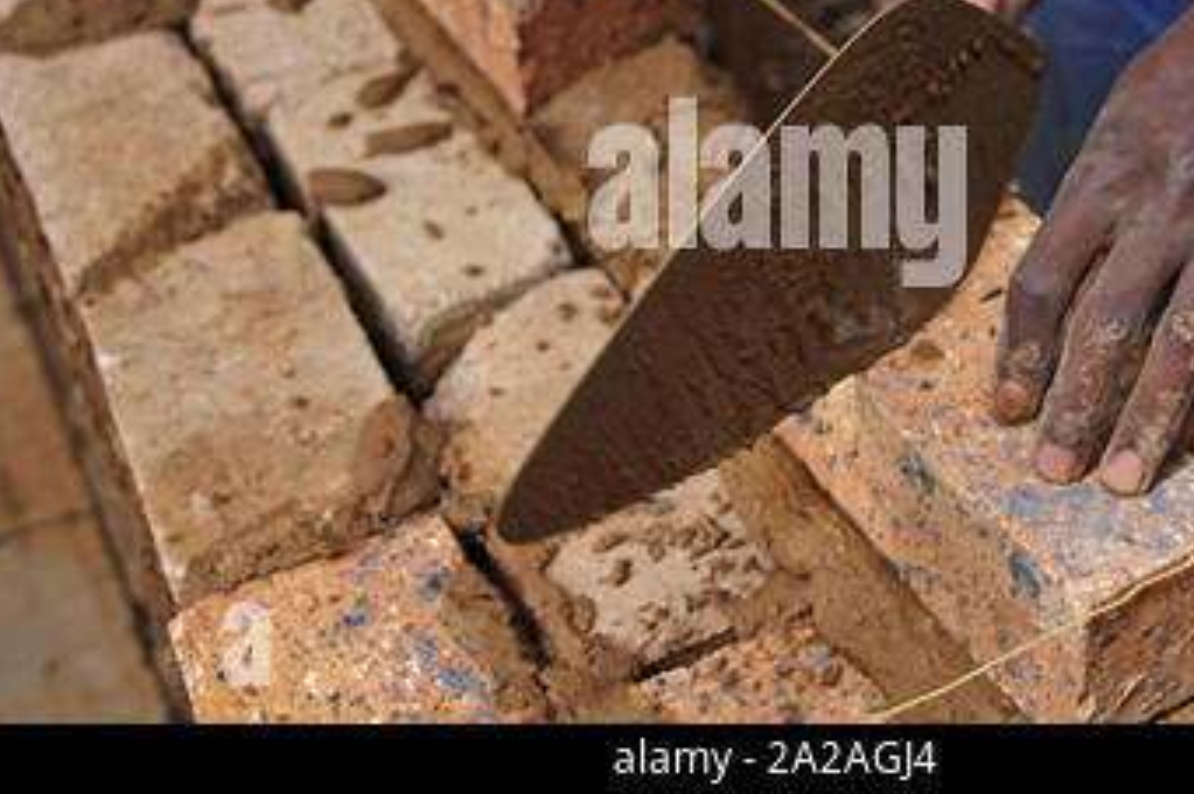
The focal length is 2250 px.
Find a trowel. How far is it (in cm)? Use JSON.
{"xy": [786, 295], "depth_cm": 79.2}
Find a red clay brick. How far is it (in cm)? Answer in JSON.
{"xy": [1027, 522], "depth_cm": 77.2}
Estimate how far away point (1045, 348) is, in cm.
80.5
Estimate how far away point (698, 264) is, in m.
0.756
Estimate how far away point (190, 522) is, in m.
0.851
